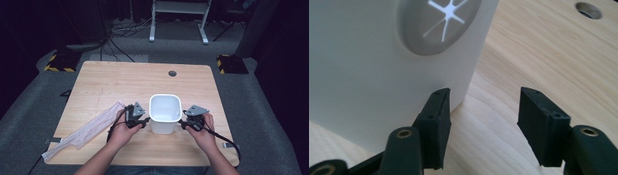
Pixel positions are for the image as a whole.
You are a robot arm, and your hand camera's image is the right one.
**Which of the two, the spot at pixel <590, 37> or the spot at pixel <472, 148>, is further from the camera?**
spot at pixel <590, 37>

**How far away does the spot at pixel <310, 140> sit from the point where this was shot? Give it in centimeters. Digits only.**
14.2

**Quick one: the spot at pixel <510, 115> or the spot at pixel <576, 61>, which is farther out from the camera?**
spot at pixel <576, 61>

